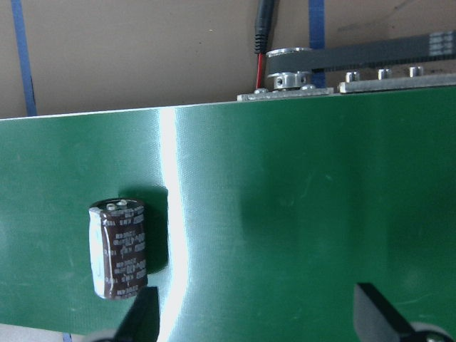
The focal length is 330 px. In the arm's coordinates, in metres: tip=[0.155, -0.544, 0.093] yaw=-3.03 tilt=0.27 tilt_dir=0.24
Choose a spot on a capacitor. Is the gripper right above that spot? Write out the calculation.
Capacitor: at (116, 227)
Where the gripper would land: (264, 267)
Gap right in the picture ~ -0.081 m
Gap up in the picture ~ 0.025 m
Picture right, in the arm's axes = (cos(yaw), sin(yaw)) = (cos(-3.03), sin(-3.03)) = (-0.994, -0.111)
Picture up, in the arm's axes = (-sin(yaw), cos(yaw)) = (0.111, -0.994)
Move = gap right * picture right + gap up * picture up = -0.081 * (-0.994, -0.111) + 0.025 * (0.111, -0.994) = (0.083, -0.016) m
New position = tip + move = (0.155, -0.544) + (0.083, -0.016) = (0.238, -0.560) m
Length of the move = sqrt(0.083**2 + (-0.016)**2) = 0.085 m
Lined up (within 0.02 m)? 0.085 >= 0.02, so no
